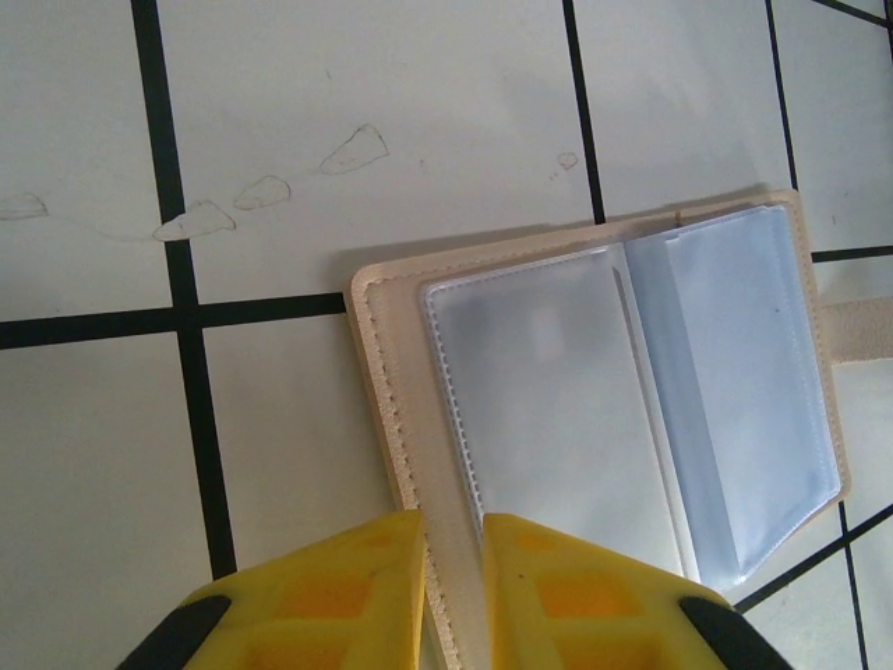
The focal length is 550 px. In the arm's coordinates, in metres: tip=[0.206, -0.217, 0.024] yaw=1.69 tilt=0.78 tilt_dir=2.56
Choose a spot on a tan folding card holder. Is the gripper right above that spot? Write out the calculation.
Tan folding card holder: pixel (616, 384)
Where the gripper would land: (406, 520)
Error right in the image ≈ 0.056 m
Error up in the image ≈ 0.027 m
Image right, in the arm's axes = (cos(yaw), sin(yaw)) = (cos(1.69), sin(1.69)) = (-0.119, 0.993)
Image up, in the arm's axes = (-sin(yaw), cos(yaw)) = (-0.993, -0.119)
Move = error right · image right + error up · image up = 0.056 · (-0.119, 0.993) + 0.027 · (-0.993, -0.119) = (-0.033, 0.052) m
Target = tip + move = (0.206, -0.217) + (-0.033, 0.052) = (0.173, -0.165) m
Distance to move = √((-0.033)² + 0.052²) = 0.062 m
Lined up (within 0.02 m)? 0.062 ≥ 0.02, so no
